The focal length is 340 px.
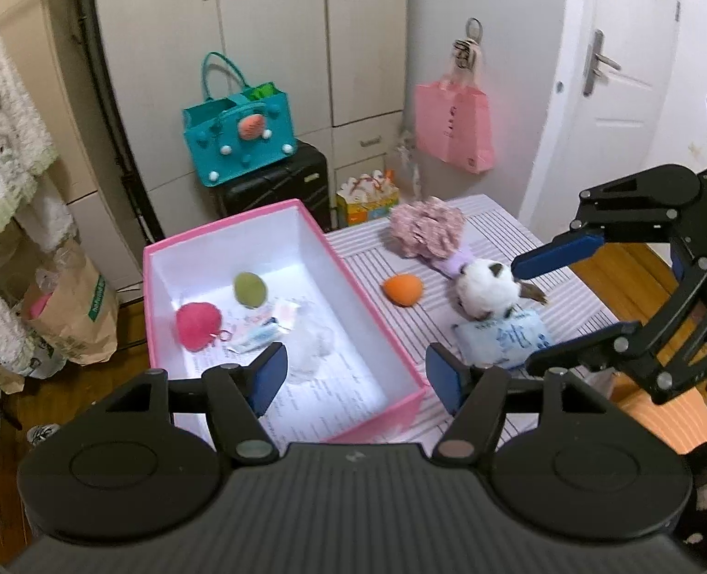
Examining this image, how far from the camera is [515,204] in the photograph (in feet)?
3.306

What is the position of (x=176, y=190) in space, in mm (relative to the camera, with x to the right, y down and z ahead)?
(-576, -309, 980)

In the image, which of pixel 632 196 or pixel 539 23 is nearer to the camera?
pixel 632 196

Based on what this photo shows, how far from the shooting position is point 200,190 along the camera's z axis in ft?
3.397

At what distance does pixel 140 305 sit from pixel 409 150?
1.299m

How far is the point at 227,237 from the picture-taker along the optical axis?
1.321 ft

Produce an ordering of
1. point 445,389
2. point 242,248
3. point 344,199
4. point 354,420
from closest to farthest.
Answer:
point 445,389 < point 354,420 < point 242,248 < point 344,199

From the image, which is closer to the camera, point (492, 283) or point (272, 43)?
point (492, 283)

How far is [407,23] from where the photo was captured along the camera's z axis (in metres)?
1.022

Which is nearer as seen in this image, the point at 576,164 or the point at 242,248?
the point at 242,248

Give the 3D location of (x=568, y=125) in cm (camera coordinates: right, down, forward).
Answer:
(65.6, -47.7, 80.6)

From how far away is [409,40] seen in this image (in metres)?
1.069

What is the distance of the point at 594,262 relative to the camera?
4.614 ft

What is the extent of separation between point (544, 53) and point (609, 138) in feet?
1.746

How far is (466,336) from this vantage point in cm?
39.6

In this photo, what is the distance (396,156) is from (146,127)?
3.197 feet

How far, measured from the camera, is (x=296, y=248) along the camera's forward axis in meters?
0.466

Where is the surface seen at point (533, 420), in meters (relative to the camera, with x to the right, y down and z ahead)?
(0.206, 0.156, 0.336)

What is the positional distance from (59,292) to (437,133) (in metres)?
1.317

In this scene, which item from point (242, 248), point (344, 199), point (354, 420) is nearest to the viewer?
point (354, 420)

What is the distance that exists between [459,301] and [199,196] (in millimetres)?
958

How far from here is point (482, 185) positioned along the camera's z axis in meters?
1.104

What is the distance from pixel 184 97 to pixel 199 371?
84.1 centimetres
